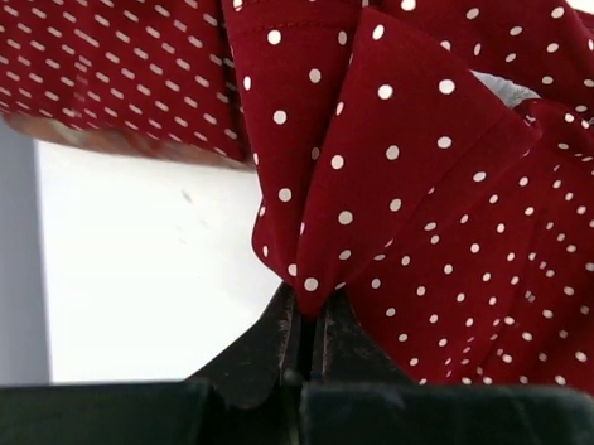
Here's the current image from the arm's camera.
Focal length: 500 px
<question>How far off is the spot at column 438, row 148 from whoever took this picture in inches? Tell me briefly.</question>
<answer>The camera is 4.8 inches from the spot at column 438, row 148.</answer>
<question>How far off is the spot at column 546, row 63 from whoever took this picture in inches? Tell me briefly.</question>
<answer>The camera is 6.8 inches from the spot at column 546, row 63.</answer>
<question>How far off is the spot at column 529, row 303 from whoever took this picture in inches? Tell me briefly.</question>
<answer>The camera is 8.3 inches from the spot at column 529, row 303.</answer>
<question>How far off is the spot at column 561, row 175 from whoever took this picture in inches? Tell me briefly.</question>
<answer>The camera is 7.8 inches from the spot at column 561, row 175.</answer>
<question>How far off is the spot at column 508, row 226 from whoever took this picture in inches? Tell me briefly.</question>
<answer>The camera is 7.8 inches from the spot at column 508, row 226.</answer>
